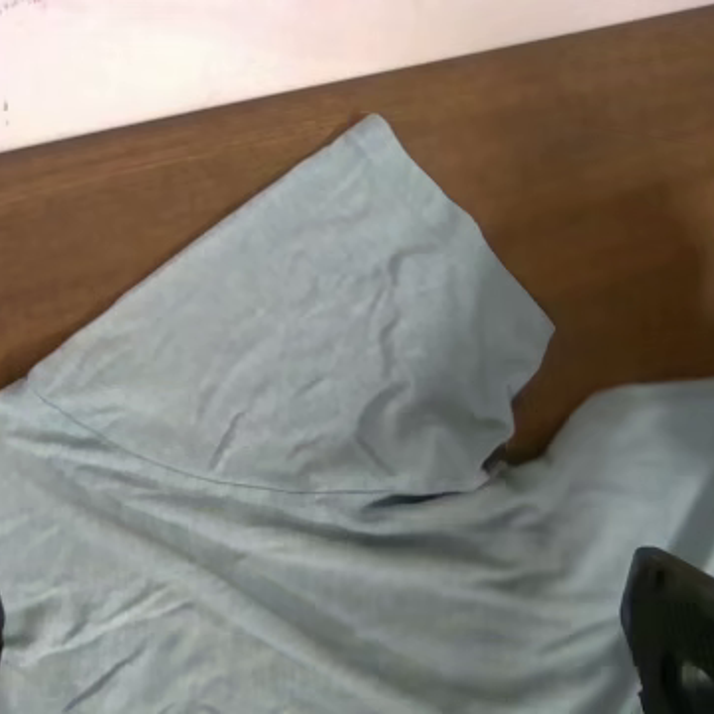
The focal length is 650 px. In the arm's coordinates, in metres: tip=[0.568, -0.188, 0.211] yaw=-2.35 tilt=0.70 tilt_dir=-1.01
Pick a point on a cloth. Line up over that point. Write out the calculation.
Cloth: pixel (229, 504)
Spot straight below the gripper: (227, 530)
Error right in the image ~ 0.000 m
Error up in the image ~ 0.011 m
Image right, in the arm's axes = (cos(yaw), sin(yaw)) = (cos(-2.35), sin(-2.35)) = (-0.703, -0.711)
Image up, in the arm's axes = (-sin(yaw), cos(yaw)) = (0.711, -0.703)
Move = error right * image right + error up * image up = 0.000 * (-0.703, -0.711) + 0.011 * (0.711, -0.703) = (0.008, -0.008) m
Goal = tip + move = (0.568, -0.188) + (0.008, -0.008) = (0.576, -0.196) m
Distance to move = sqrt(0.008**2 + (-0.008)**2) = 0.011 m
Already lined up (within 0.02 m)? 0.011 < 0.02, so yes
